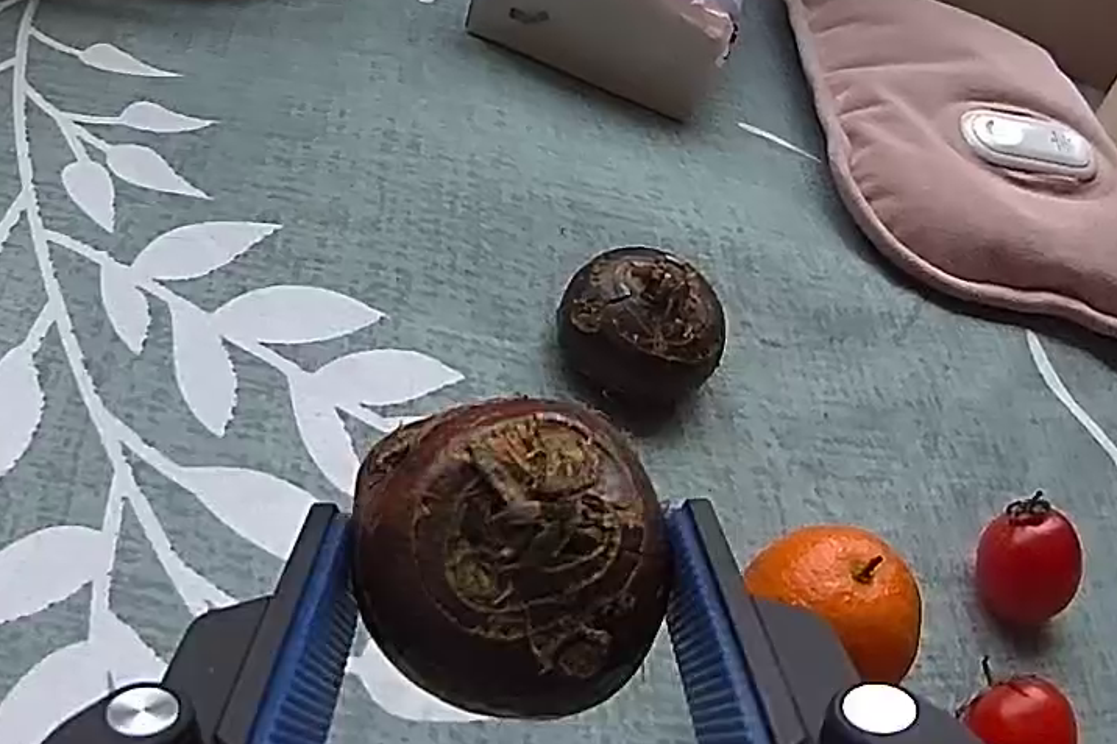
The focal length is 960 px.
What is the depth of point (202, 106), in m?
0.267
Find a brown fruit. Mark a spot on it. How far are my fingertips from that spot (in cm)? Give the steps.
Where the fingertips would meet: at (508, 533), depth ≈ 13.1 cm
Brown fruit: at (509, 557), depth ≈ 10.7 cm
Forward = object depth - fingertip depth = 10.7 - 13.1 = -2.4 cm
Right of the fingertips ≈ 0.0 cm
Down from the fingertips ≈ -0.3 cm
Distance = √(forward² + right² + down²) = √((-2.4)² + 0.0² + (-0.3)²) = 2.4 cm
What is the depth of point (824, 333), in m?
0.268
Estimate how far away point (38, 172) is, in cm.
22.7
